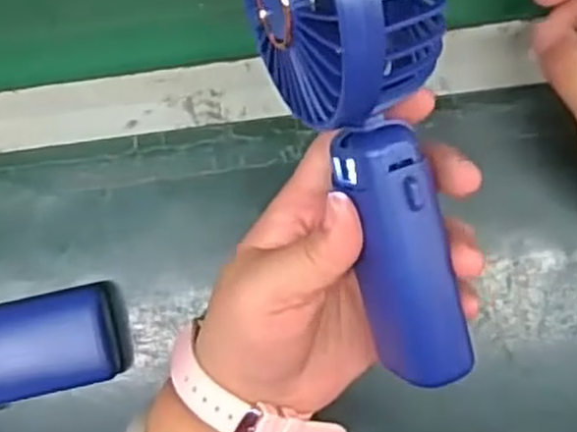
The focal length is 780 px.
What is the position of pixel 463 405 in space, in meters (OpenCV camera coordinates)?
(0.081, 0.089, 0.367)

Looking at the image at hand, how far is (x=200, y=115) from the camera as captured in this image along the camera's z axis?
15.02 inches

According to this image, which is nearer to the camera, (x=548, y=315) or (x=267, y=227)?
(x=267, y=227)

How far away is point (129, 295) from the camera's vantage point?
1.241 ft

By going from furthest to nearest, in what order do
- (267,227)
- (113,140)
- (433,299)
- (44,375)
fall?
(113,140) > (44,375) > (267,227) > (433,299)

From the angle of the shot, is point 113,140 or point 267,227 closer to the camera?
point 267,227

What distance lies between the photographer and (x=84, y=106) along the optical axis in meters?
0.383

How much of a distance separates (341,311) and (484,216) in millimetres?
97

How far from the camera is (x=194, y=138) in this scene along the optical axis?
1.250 ft

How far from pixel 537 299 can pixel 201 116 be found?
18.1 cm

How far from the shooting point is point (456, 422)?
1.199 ft

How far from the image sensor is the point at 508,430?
0.367 meters

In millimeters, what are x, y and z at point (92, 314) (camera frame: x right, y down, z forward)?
(-89, 45, 349)

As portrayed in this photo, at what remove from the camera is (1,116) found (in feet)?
1.258

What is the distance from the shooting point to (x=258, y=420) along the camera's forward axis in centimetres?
30.5

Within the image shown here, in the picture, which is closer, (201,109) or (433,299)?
(433,299)

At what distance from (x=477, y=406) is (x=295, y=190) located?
145mm

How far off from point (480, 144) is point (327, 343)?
0.415 feet

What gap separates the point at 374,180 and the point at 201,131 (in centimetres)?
13.8

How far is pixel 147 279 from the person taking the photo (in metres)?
0.379

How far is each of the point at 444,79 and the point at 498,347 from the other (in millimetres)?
130

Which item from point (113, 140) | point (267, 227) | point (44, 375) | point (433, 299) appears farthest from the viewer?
point (113, 140)

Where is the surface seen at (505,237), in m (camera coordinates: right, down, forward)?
(0.101, 0.010, 0.371)
